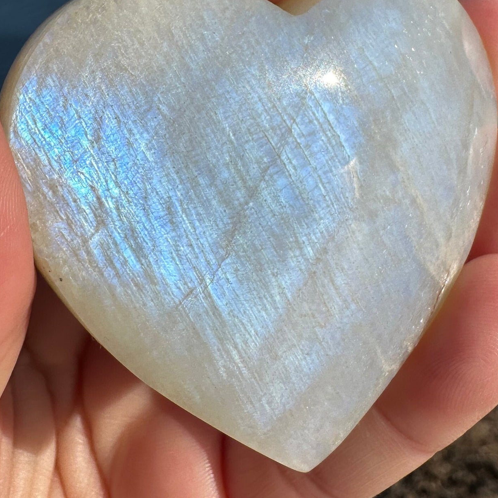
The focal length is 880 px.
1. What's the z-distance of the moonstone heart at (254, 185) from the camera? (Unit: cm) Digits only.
11.9
